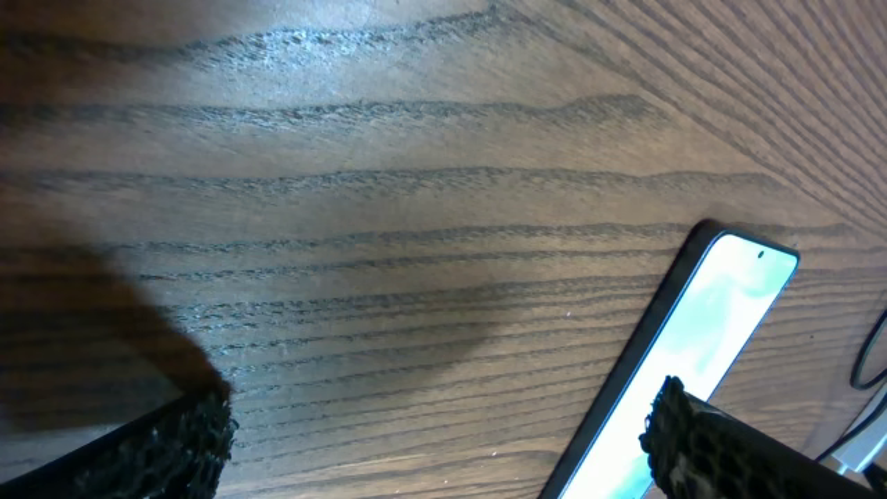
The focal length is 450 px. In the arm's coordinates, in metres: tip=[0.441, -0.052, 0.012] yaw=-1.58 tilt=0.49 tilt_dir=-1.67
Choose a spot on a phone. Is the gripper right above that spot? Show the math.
Phone: pixel (731, 270)
Going straight down, the gripper lands at: (397, 345)
Error right in the picture: about 0.128 m
Error up in the picture: about -0.008 m, ignoring height (the point only appears above the landing spot because of the viewpoint)
Picture right, in the arm's axes = (cos(yaw), sin(yaw)) = (cos(-1.58), sin(-1.58)) = (-0.009, -1.000)
Picture up, in the arm's axes = (-sin(yaw), cos(yaw)) = (1.000, -0.009)
Move = error right * picture right + error up * picture up = 0.128 * (-0.009, -1.000) + (-0.008) * (1.000, -0.009) = (-0.009, -0.128) m
Goal = tip + move = (0.441, -0.052) + (-0.009, -0.128) = (0.432, -0.180) m
Distance to move = sqrt((-0.009)^2 + (-0.128)^2) = 0.128 m
Lined up (within 0.02 m)? 0.128 >= 0.02, so no
